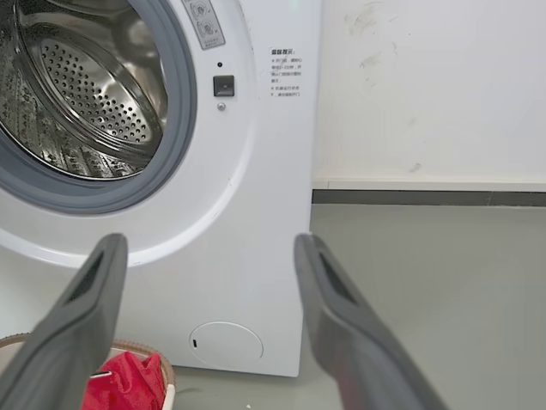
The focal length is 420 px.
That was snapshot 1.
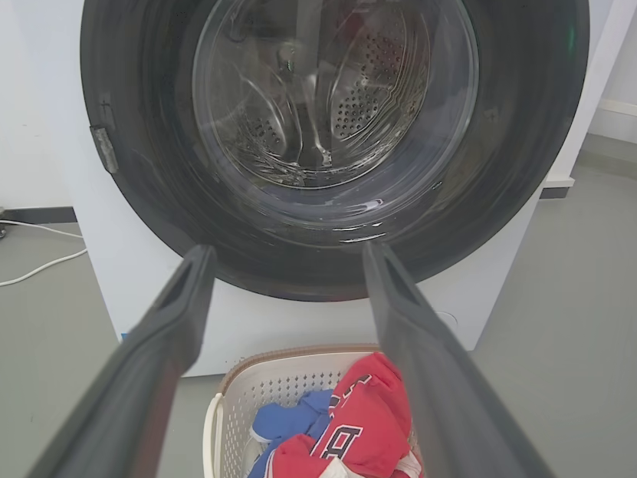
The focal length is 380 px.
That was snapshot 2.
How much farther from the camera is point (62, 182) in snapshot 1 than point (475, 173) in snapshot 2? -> 12.7 centimeters
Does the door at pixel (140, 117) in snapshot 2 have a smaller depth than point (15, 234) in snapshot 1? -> Yes
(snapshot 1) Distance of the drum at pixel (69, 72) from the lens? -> Approximately 81.7 centimeters
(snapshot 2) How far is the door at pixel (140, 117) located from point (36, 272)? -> Approximately 74.8 centimeters
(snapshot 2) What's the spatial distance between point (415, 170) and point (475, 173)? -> Approximately 7.6 centimeters
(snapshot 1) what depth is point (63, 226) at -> Approximately 55.8 centimeters
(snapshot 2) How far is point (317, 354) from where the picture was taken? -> Approximately 55.0 centimeters
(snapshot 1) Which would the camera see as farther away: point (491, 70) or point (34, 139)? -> Point (491, 70)
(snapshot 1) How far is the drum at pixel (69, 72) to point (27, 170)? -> Approximately 34.7 centimeters
